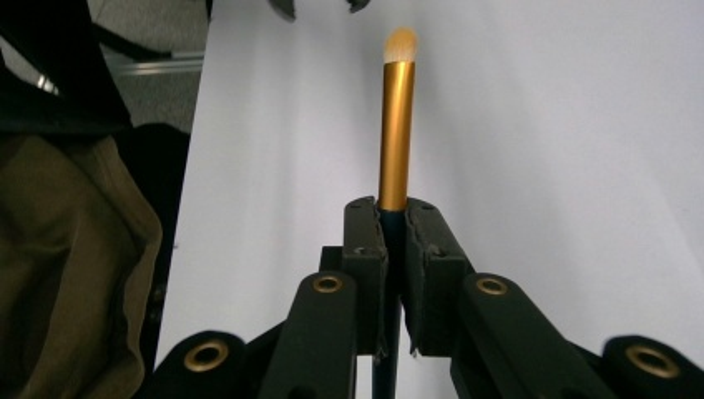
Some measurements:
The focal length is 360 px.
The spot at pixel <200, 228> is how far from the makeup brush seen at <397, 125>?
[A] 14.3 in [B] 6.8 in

B

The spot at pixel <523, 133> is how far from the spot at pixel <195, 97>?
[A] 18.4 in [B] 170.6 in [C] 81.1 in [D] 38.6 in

D

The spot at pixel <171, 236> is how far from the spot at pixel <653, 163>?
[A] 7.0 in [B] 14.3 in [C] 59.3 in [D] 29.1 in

B

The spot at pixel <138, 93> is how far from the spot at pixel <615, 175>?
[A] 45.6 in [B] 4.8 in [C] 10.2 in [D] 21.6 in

A

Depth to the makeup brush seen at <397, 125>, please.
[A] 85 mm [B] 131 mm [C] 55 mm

A

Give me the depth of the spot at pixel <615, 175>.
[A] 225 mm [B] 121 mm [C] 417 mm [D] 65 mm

A

